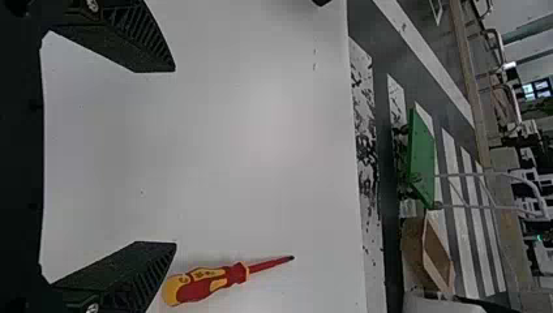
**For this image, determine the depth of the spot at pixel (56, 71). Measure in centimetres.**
About 26 cm

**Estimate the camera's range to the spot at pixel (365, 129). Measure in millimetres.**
About 2312 mm

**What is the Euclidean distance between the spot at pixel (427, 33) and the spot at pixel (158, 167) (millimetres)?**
About 5299 mm

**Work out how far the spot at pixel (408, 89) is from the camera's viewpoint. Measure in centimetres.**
About 330 cm

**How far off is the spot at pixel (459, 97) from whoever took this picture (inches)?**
About 210 in

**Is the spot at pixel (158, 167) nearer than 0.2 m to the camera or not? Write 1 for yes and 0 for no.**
0

